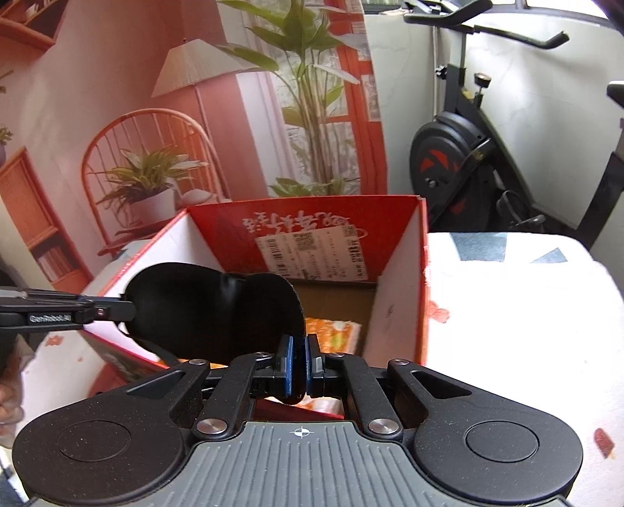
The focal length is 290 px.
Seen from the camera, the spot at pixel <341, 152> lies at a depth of 810 mm.
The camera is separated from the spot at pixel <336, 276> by 364 mm.
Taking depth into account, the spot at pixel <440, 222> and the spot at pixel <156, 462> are 1202 mm apart.
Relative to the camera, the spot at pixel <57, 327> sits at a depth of 149 mm.
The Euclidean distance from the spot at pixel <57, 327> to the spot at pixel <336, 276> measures 307 mm.
